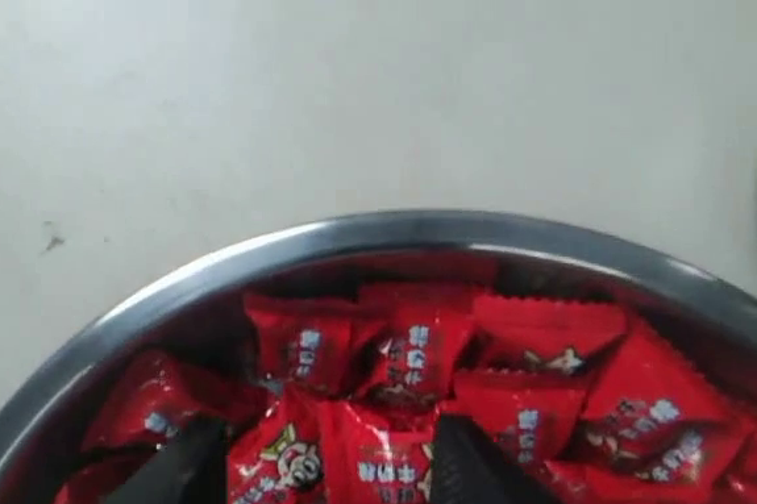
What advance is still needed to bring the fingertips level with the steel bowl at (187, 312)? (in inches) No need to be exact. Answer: Approx. 1 inch.
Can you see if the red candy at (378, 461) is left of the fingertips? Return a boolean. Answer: False
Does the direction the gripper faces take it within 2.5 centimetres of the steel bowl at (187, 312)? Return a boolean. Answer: False
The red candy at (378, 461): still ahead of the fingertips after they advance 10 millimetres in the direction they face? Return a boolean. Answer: True
